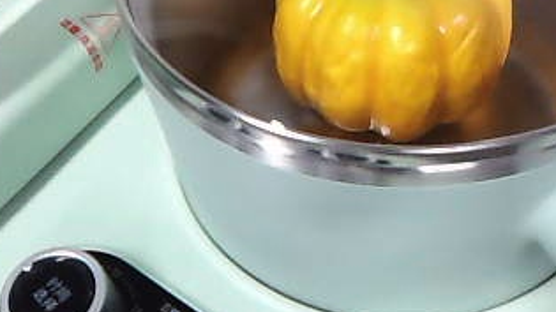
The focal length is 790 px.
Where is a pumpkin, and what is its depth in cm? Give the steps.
Position in the image: (390, 22)
Opposite edges: (274, 29), (509, 32)
Size in the image = sqrt((509 - 274)**2 + (32 - 29)**2) = 235 px
Physical size ~ 7.5 cm
Distance = focal length * physical size / size in the image = 790 * 7.5 / 235 = 25.2 cm
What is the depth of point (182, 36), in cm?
25.3
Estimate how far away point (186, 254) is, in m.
0.265
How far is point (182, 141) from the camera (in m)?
0.218
